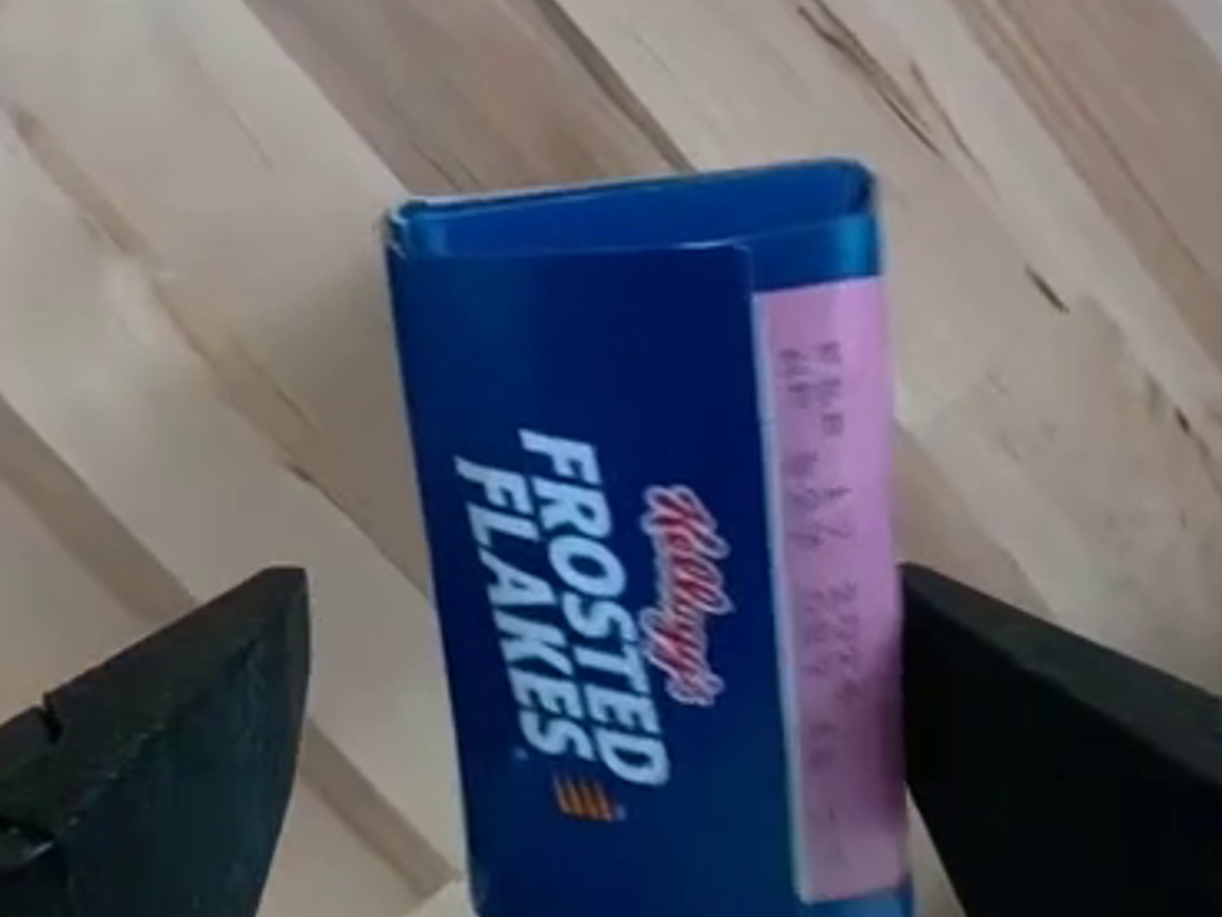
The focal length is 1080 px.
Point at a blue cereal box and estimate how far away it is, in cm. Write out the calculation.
Location: (632, 622)
Opposite edges: (432, 580), (886, 548)
Apparent span = sqrt((886 - 432)^2 + (580 - 548)^2) = 455 px
Actual span: about 3.9 cm
Distance = focal length * actual span / apparent span = 1080 * 3.9 / 455 = 9.3 cm
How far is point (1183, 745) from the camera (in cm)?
6.7
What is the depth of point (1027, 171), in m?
0.206
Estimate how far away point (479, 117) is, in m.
0.205
